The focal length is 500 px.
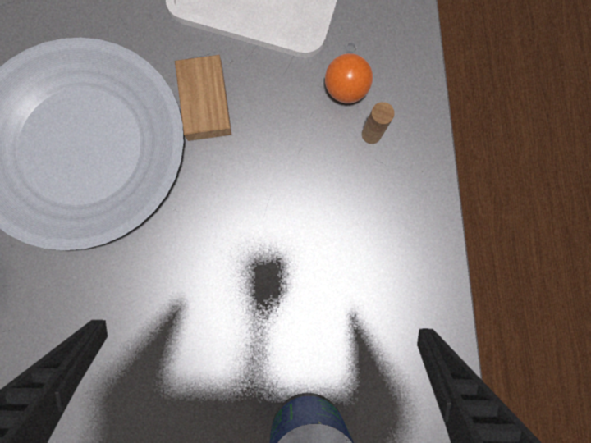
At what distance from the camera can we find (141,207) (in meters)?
0.433

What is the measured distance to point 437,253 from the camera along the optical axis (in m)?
0.448

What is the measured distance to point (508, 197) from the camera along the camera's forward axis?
128.0 centimetres

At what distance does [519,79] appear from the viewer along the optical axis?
4.352 ft

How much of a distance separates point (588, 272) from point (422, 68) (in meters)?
1.034

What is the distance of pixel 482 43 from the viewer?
1.340m

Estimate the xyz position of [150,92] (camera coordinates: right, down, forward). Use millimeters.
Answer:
(-131, -117, 450)

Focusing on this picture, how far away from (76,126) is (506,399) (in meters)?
1.157

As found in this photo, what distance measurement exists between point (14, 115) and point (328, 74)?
0.285 m

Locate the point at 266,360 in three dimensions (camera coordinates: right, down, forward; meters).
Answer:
(-0.025, 0.120, 0.432)

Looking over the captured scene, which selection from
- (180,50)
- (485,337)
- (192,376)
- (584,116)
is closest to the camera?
(192,376)

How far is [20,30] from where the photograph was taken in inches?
18.55

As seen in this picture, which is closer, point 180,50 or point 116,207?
point 116,207

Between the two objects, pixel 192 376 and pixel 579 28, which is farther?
pixel 579 28

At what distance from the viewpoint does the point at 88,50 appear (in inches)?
17.83

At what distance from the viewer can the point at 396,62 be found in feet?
1.555

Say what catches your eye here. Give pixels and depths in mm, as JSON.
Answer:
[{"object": "plate", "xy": [84, 143], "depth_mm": 452}, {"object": "cylinder", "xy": [377, 122], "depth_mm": 407}, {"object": "block", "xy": [203, 98], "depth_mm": 444}, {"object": "ball", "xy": [349, 78], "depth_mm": 428}]

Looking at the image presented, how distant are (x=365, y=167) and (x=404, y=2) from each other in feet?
0.555
